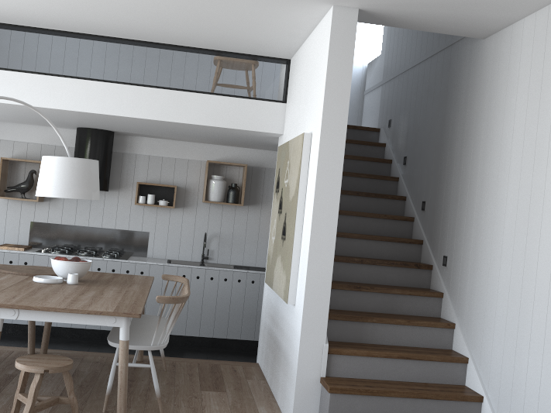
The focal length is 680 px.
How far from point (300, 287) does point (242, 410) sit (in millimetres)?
1010

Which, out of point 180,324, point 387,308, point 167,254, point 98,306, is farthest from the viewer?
point 167,254

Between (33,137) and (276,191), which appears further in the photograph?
(33,137)

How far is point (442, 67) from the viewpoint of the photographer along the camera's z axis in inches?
229

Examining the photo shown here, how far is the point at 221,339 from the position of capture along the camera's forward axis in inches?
298

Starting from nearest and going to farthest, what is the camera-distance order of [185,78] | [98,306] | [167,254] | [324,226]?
1. [98,306]
2. [324,226]
3. [185,78]
4. [167,254]

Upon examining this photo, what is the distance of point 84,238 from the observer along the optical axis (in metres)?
7.91

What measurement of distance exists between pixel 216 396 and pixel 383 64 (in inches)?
167

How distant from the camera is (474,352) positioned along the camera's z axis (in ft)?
15.3

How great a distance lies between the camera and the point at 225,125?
623 cm

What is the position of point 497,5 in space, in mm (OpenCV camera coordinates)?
(1366, -1246, 4235)

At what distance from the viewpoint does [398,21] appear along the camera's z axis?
4.78 m

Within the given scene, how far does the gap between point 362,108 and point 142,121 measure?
3.07 meters

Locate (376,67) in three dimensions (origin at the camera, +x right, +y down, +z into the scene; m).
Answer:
(1.16, -1.61, 7.94)

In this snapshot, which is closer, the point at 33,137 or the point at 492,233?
the point at 492,233

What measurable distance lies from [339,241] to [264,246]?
258 centimetres

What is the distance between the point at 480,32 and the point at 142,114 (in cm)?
297

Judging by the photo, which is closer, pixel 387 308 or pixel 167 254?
pixel 387 308

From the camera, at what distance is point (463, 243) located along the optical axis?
5.05 meters

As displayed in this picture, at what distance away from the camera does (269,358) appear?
19.1ft

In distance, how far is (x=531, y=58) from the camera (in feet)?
14.1

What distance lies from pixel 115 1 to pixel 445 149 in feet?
9.23

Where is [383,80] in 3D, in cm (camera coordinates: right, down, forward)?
(119, -138, 753)
